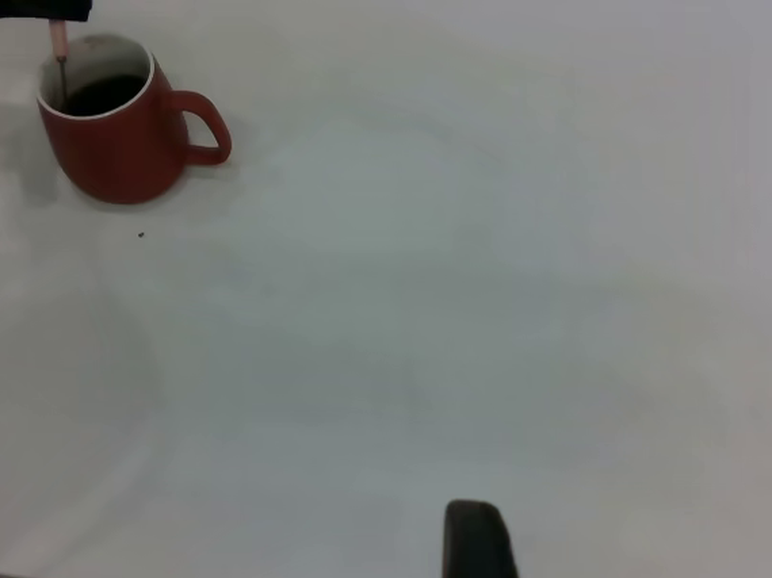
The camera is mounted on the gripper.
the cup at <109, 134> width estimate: 9.3 cm
